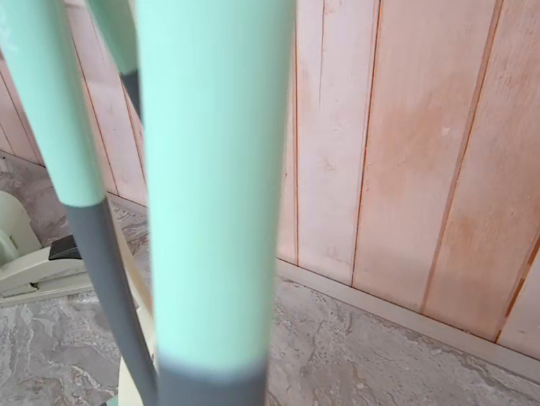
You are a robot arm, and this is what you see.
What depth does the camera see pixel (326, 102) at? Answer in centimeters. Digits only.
41.2
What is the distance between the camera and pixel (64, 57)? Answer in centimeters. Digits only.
8.5
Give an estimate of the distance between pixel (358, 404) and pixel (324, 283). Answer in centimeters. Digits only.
13.1
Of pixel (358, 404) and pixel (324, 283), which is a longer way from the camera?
pixel (324, 283)
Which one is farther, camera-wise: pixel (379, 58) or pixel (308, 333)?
pixel (308, 333)
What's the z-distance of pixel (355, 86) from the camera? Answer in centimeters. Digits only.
39.0
